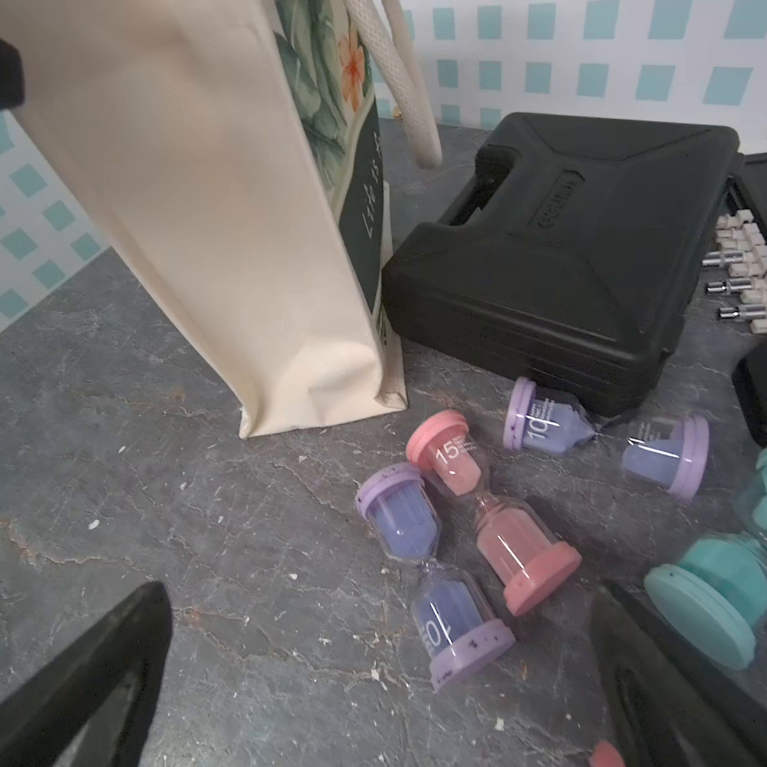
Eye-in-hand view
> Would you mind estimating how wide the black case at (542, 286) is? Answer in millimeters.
around 201 millimeters
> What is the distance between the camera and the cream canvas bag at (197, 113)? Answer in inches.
around 7.0 inches
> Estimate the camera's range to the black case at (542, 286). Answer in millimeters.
around 273 millimeters
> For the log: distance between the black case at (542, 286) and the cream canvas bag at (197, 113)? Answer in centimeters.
around 20.9 centimeters
